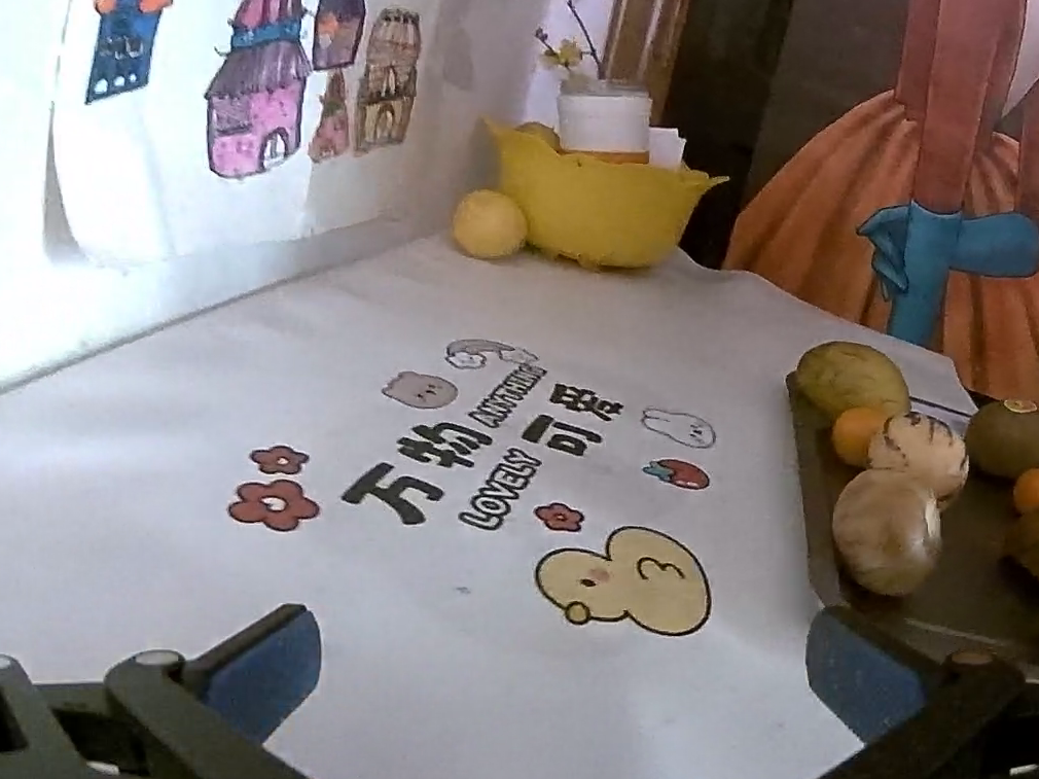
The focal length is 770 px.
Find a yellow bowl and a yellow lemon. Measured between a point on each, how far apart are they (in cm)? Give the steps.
Yellow bowl: pixel (599, 213), depth ~ 60.5 cm
Yellow lemon: pixel (491, 226), depth ~ 58.7 cm
Difference across the image ~ 8.7 cm
Depth difference = 60.5 - 58.7 = 1.8 cm
Distance = sqrt(difference across the image**2 + depth difference**2) = sqrt(8.7**2 + 1.8**2) = 8.9 cm
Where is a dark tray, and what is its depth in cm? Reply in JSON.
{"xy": [976, 598], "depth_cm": 29.5}
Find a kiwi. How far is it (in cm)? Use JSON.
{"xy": [1010, 435], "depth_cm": 40.6}
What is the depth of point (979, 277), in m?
0.891
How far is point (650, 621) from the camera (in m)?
0.243
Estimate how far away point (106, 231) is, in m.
0.271
